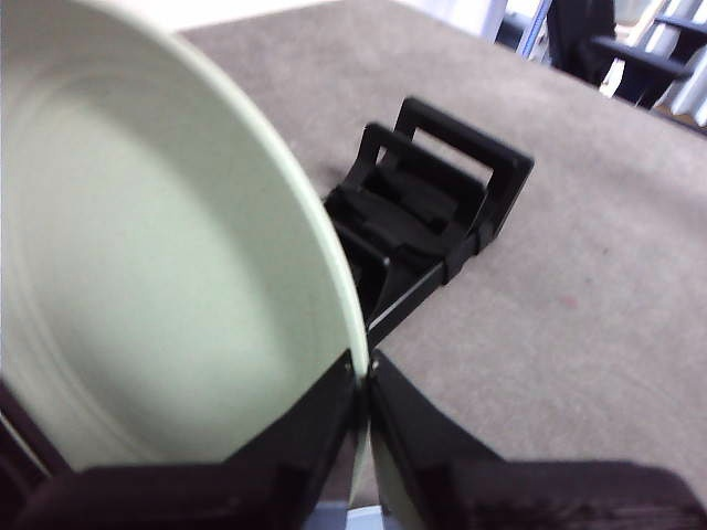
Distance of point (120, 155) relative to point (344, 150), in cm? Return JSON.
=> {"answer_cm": 33.8}
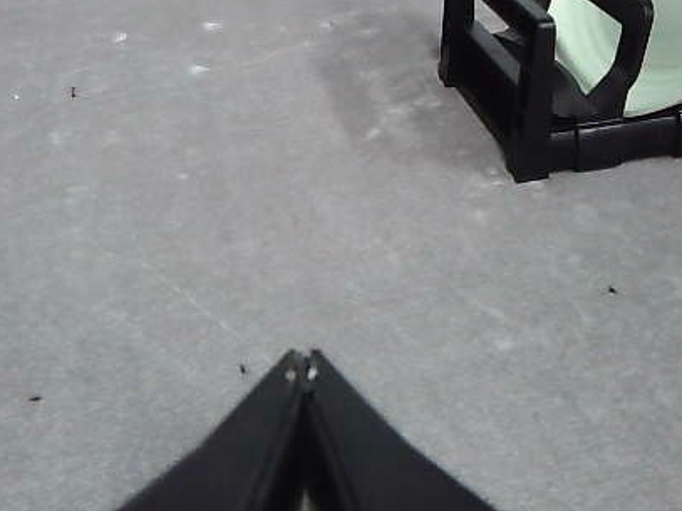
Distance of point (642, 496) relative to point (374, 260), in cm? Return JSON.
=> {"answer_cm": 13.1}
